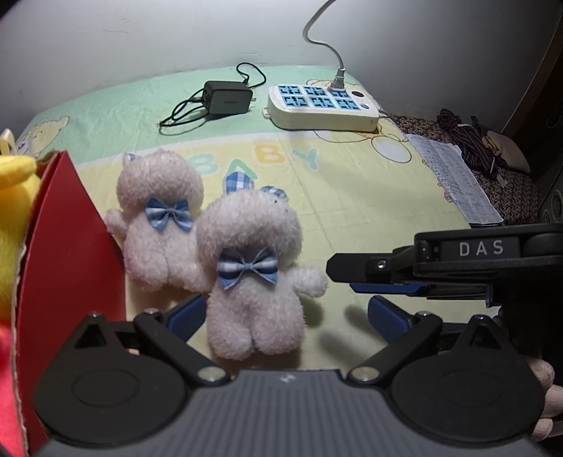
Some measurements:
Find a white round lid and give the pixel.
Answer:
White round lid not found.
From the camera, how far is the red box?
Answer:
10.9 cm.
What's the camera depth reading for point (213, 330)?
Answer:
16.6 cm.
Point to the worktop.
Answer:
(369, 197)
